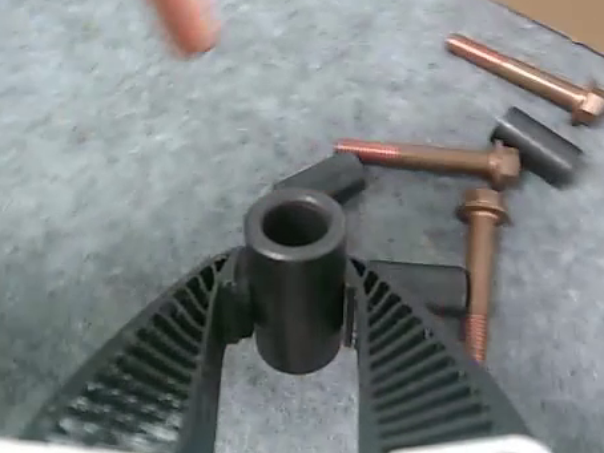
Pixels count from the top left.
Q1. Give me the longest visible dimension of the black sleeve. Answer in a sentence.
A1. The real-world length of the black sleeve comes to approximately 4.1cm.

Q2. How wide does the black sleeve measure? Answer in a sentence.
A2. The estimated width of the black sleeve is 2.2cm.

